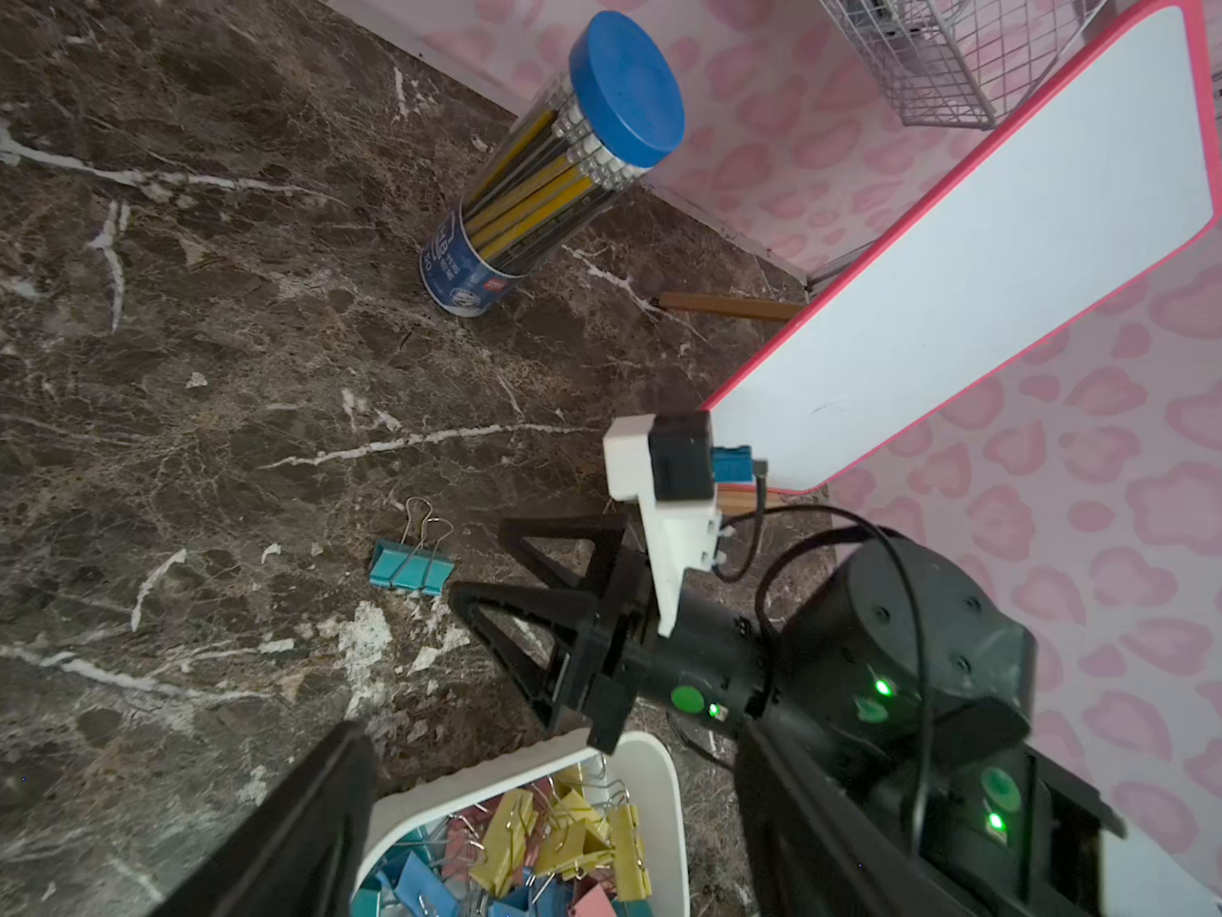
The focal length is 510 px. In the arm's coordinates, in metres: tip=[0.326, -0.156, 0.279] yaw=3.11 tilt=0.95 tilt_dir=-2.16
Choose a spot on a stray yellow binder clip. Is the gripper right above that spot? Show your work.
Stray yellow binder clip: at (498, 864)
Going straight down, the gripper lands at: (281, 664)
Gap right in the picture ≈ 0.125 m
Gap up in the picture ≈ -0.109 m
Picture right, in the arm's axes = (cos(yaw), sin(yaw)) = (cos(3.11), sin(3.11)) = (-1.000, 0.032)
Picture up, in the arm's axes = (-sin(yaw), cos(yaw)) = (-0.032, -1.000)
Move = gap right * picture right + gap up * picture up = 0.125 * (-1.000, 0.032) + (-0.109) * (-0.032, -1.000) = (-0.122, 0.113) m
New position = tip + move = (0.326, -0.156) + (-0.122, 0.113) = (0.204, -0.043) m
Distance to move = sqrt((-0.122)^2 + 0.113^2) = 0.166 m
Lined up (within 0.02 m)? 0.166 >= 0.02, so no
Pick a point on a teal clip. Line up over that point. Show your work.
Teal clip: at (406, 568)
Going straight down, the gripper lands at: (281, 664)
Gap right in the picture ≈ 0.068 m
Gap up in the picture ≈ 0.055 m
Picture right, in the arm's axes = (cos(yaw), sin(yaw)) = (cos(3.11), sin(3.11)) = (-1.000, 0.032)
Picture up, in the arm's axes = (-sin(yaw), cos(yaw)) = (-0.032, -1.000)
Move = gap right * picture right + gap up * picture up = 0.068 * (-1.000, 0.032) + 0.055 * (-0.032, -1.000) = (-0.070, -0.053) m
New position = tip + move = (0.326, -0.156) + (-0.070, -0.053) = (0.256, -0.209) m
Distance to move = sqrt((-0.070)^2 + (-0.053)^2) = 0.088 m
Lined up to begin with (within 0.02 m)? 0.088 >= 0.02, so no
